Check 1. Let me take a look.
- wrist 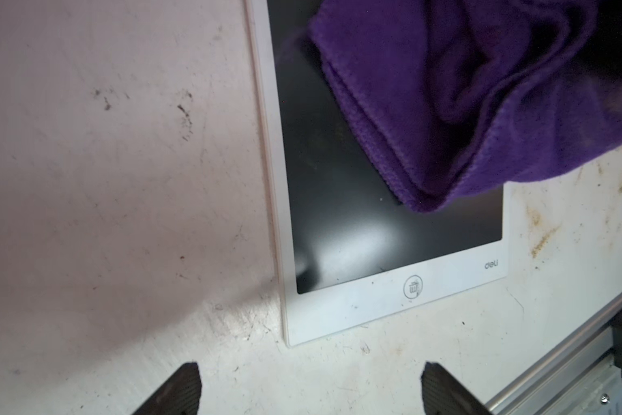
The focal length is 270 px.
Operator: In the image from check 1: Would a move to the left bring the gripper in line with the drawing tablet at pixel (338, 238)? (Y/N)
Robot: N
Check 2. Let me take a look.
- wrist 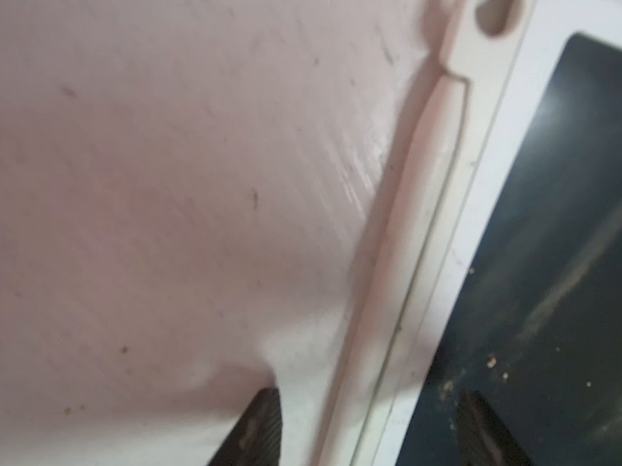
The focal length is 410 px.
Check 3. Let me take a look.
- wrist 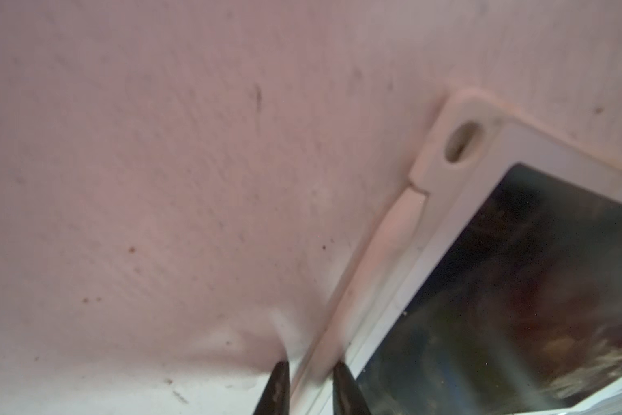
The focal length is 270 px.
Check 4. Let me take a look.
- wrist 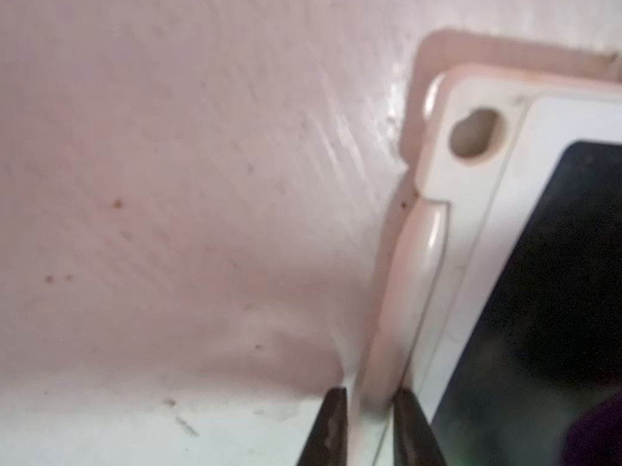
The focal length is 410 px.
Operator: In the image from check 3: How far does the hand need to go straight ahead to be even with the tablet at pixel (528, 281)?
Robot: 1.0 cm
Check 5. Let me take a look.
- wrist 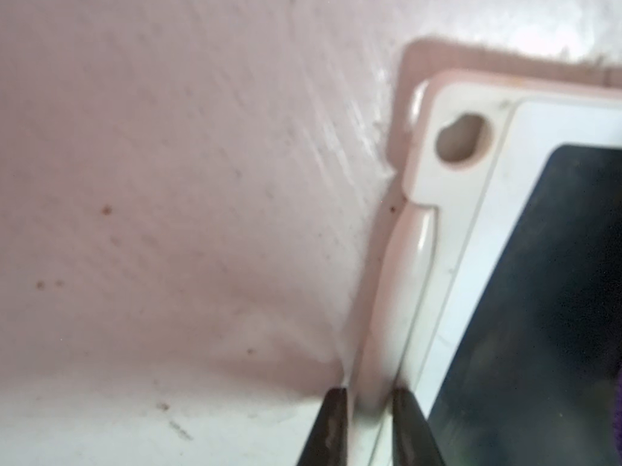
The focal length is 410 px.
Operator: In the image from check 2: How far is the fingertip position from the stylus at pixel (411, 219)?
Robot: 4.6 cm
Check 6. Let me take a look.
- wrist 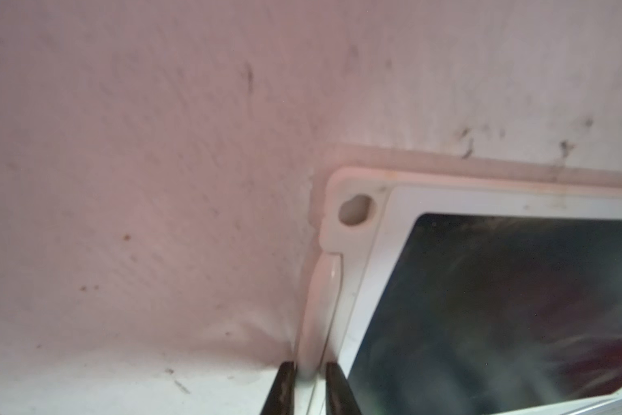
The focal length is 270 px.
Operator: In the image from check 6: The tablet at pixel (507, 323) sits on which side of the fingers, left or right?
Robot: Right
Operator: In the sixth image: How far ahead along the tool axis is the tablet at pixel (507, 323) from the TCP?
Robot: 1.3 cm
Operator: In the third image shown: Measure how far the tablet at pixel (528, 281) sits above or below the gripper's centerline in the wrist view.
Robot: Up 3.2 cm
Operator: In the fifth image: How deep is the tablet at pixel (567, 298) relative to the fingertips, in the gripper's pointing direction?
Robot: 0.7 cm
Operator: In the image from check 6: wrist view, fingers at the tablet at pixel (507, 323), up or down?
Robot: Up
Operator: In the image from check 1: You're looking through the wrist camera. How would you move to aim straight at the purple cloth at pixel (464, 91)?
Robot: Right 7.8 cm, up 8.3 cm
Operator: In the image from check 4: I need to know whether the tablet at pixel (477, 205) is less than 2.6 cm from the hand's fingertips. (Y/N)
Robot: N
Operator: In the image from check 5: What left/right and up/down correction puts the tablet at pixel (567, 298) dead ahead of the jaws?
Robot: Right 4.5 cm, up 2.7 cm
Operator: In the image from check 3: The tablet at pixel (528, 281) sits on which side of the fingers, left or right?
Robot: Right
